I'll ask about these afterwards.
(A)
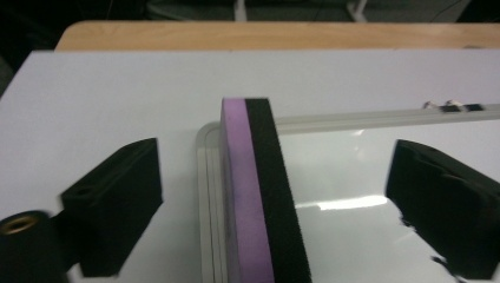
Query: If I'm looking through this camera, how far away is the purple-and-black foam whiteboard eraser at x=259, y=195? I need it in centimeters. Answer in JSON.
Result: {"estimate_cm": 11.4}
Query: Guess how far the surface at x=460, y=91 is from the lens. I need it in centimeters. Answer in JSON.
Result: {"estimate_cm": 26.3}
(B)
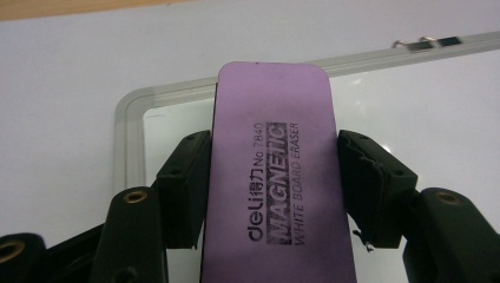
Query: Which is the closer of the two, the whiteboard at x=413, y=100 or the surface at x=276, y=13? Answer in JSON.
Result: {"estimate": "whiteboard at x=413, y=100"}
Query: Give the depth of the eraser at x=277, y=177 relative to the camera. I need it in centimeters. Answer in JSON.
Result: {"estimate_cm": 8.5}
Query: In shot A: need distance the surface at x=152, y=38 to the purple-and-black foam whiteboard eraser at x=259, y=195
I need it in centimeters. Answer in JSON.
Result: {"estimate_cm": 27.9}
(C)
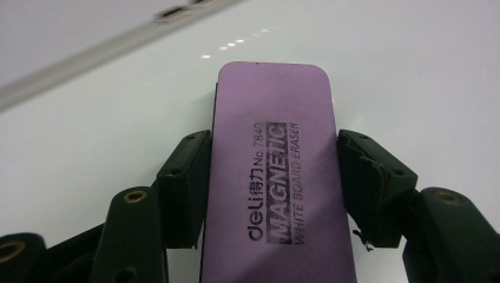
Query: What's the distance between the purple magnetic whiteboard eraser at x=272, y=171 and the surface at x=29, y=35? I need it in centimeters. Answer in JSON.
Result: {"estimate_cm": 20.8}
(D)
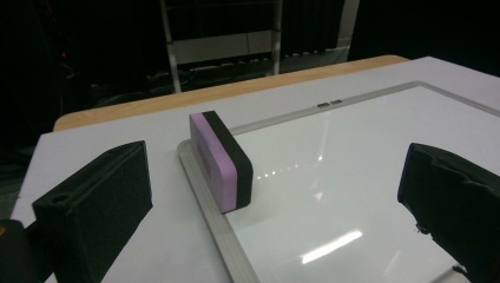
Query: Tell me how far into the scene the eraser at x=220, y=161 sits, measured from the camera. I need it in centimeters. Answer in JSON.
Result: {"estimate_cm": 21.1}
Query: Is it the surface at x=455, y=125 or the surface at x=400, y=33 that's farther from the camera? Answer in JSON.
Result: {"estimate": "surface at x=400, y=33"}
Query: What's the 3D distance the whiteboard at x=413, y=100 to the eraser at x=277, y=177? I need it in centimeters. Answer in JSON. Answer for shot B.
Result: {"estimate_cm": 14.0}
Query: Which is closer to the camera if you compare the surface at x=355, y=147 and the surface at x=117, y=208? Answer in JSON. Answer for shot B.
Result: {"estimate": "surface at x=117, y=208"}
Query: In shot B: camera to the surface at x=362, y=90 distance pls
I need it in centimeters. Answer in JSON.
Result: {"estimate_cm": 17.7}
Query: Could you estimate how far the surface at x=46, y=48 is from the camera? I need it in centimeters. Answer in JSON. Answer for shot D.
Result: {"estimate_cm": 106.4}
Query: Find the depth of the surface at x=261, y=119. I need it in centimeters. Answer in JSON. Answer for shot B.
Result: {"estimate_cm": 9.4}
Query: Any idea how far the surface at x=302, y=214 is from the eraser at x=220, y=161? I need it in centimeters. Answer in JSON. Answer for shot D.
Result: {"estimate_cm": 8.9}
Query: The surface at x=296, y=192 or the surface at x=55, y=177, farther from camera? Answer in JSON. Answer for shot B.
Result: {"estimate": "surface at x=55, y=177"}
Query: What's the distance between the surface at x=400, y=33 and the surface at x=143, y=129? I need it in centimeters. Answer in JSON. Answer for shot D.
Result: {"estimate_cm": 114.2}
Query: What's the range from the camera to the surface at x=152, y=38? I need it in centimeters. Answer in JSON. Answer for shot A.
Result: {"estimate_cm": 31.3}
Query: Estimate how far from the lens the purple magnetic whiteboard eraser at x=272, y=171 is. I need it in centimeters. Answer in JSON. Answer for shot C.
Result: {"estimate_cm": 8.6}
